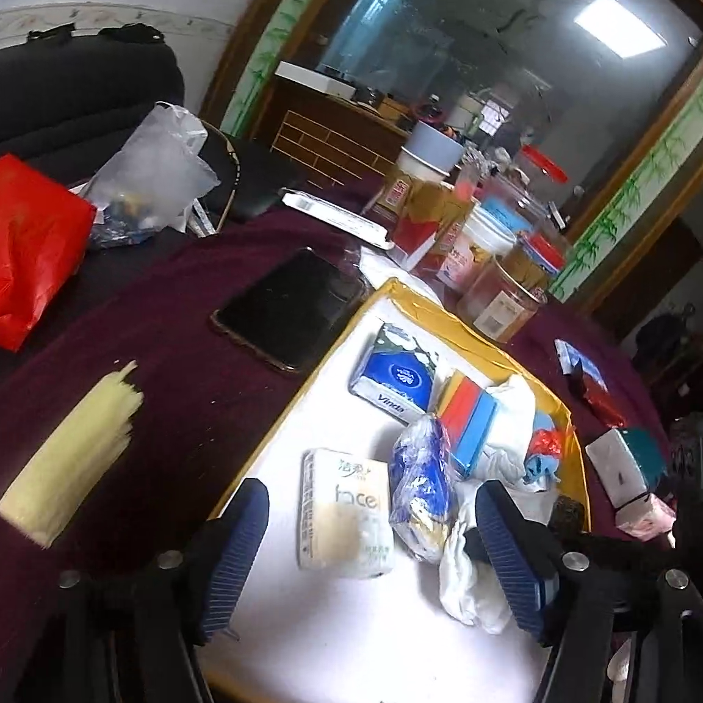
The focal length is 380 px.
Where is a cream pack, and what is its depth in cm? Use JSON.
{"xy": [344, 514], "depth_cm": 17.7}
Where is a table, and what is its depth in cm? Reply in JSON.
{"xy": [157, 355], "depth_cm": 19.8}
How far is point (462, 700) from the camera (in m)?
0.15
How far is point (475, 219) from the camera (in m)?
0.43
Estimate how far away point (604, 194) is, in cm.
101.4
